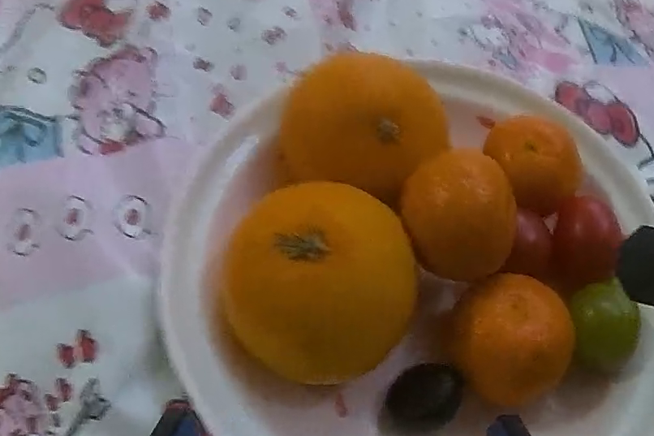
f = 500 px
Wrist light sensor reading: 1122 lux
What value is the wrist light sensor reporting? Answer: 1122 lux
Please report the distance between the lens and the green fruit at (605,323). Use centimeters. Answer: 15.8 centimetres.
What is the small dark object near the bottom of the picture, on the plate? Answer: It is a small, dark, oval fruit that looks like a grape.
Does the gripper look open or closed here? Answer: It looks open.
The dark grape at (423,393) — how wide is it in reality (centimeters)? Answer: 2.6 centimetres.
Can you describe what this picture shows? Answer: A pale plate holding several orange citrus fruits and some small red, green and dark fruits sits on a pink and white cloth with cartoon patterns.
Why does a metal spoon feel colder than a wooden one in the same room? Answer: Metal conducts heat away from your hand faster than wood does.
